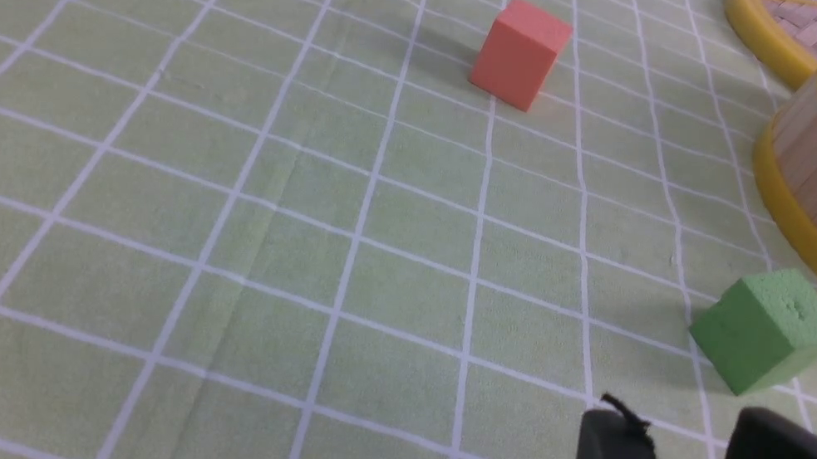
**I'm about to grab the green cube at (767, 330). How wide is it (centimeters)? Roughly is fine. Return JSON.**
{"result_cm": 5}

